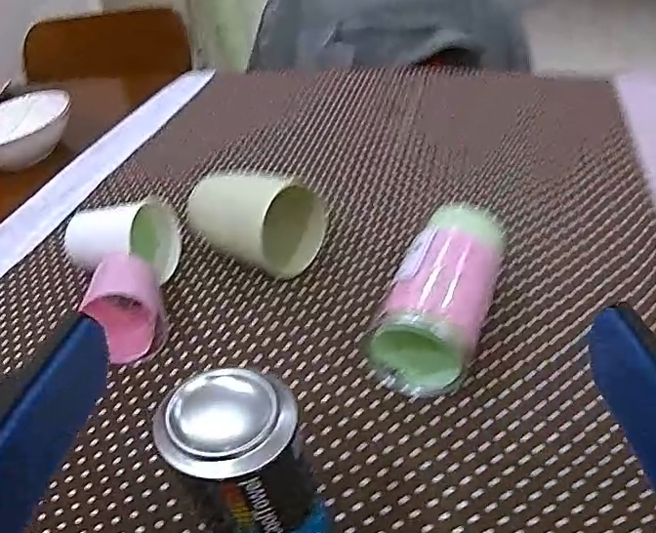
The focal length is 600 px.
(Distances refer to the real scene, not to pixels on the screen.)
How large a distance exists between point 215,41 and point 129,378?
2363mm

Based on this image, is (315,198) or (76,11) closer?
(315,198)

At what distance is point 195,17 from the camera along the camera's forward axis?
2457mm

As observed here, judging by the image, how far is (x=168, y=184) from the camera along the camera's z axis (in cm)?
64.9

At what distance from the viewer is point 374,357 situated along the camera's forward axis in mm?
386

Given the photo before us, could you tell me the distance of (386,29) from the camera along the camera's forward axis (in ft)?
3.371

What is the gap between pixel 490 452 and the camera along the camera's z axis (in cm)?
34.6

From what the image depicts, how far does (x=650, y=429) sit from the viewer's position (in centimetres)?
8.8

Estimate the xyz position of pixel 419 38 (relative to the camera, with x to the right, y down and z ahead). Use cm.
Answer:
(16.3, -40.3, 101.1)

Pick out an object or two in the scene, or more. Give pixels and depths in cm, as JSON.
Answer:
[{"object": "pink cup", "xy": [123, 311], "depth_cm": 46.6}, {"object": "pale green cup", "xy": [260, 222], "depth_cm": 45.5}, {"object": "dark can", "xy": [247, 468], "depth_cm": 23.9}, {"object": "pink-and-green cylinder", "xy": [437, 303], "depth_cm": 36.1}, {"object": "white cup", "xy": [126, 234], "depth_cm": 46.9}]

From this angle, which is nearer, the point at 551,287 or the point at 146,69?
the point at 551,287

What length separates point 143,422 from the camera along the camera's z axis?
1.295 feet

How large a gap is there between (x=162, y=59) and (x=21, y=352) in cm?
78.0

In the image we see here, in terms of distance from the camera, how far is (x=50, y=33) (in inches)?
44.93

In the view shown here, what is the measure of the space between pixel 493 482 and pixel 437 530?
0.045 metres

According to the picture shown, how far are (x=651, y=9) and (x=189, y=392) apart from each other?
394.3 centimetres

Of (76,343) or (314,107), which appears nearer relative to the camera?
(76,343)

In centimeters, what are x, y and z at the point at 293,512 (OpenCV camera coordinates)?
(-1.7, 11.9, 27.1)
